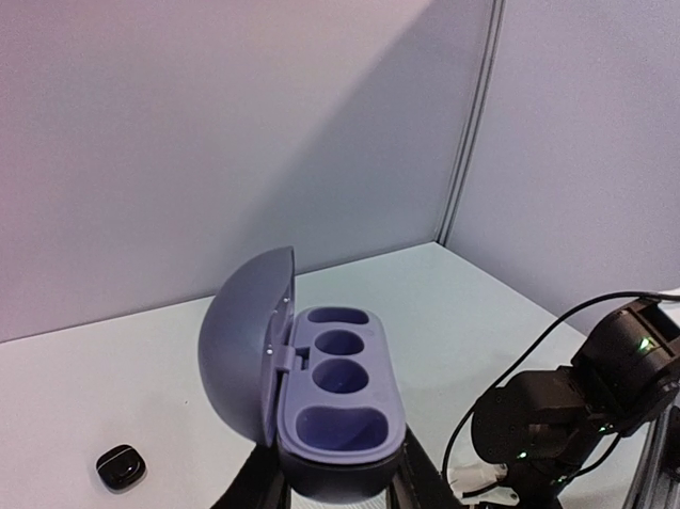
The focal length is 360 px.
[request] Farther one, pixel (62, 115) or pixel (633, 181)?
[reply] pixel (633, 181)
[request] Farther one, pixel (408, 471) or pixel (267, 140)?
[reply] pixel (267, 140)
[request] Farther one, pixel (323, 302) or pixel (108, 316)?
[reply] pixel (323, 302)
[request] What is the distance between the camera and pixel (391, 351) in centimetres? No need to be exact.
[reply] 57
[request] Between pixel (408, 471) and pixel (62, 115), what's the distance in centimetres? No need to be exact.
[reply] 50
